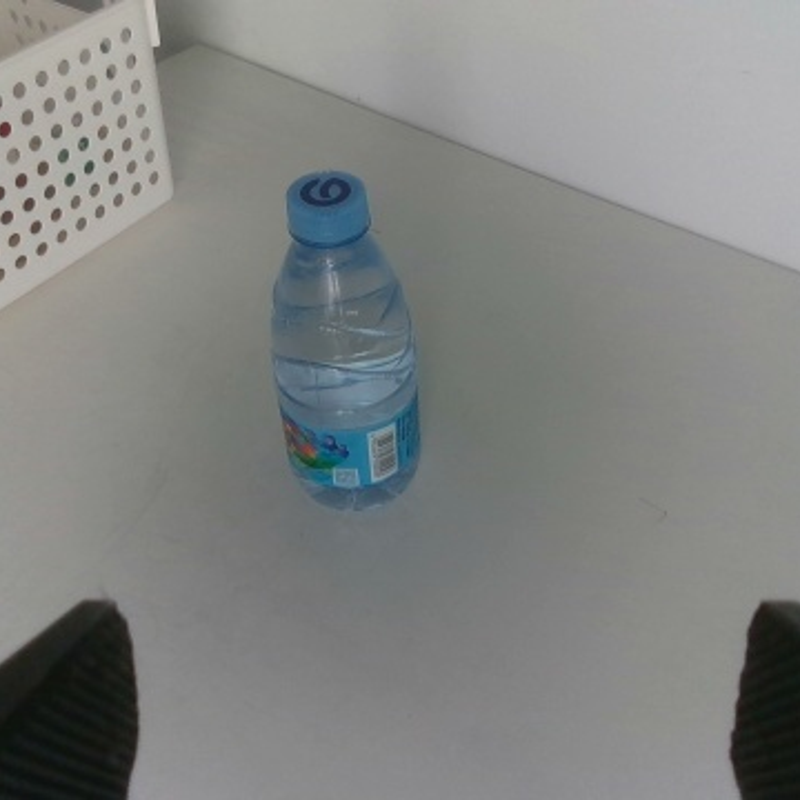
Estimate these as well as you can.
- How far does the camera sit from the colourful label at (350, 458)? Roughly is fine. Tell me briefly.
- Maybe 448 mm.
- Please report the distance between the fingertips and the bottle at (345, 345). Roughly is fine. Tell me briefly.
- 298 mm from the fingertips.
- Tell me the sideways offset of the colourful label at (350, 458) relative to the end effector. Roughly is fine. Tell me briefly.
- 22 mm to the left, approximately.
